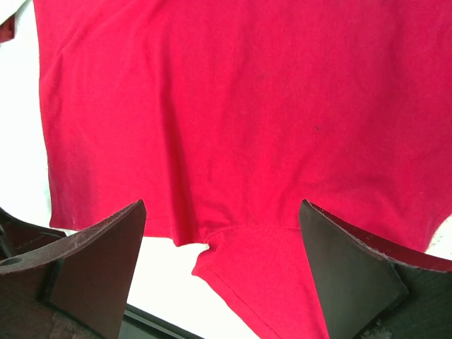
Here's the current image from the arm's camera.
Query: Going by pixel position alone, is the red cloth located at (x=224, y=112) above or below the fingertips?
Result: Above.
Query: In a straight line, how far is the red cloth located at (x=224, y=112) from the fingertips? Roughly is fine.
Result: 180 millimeters.
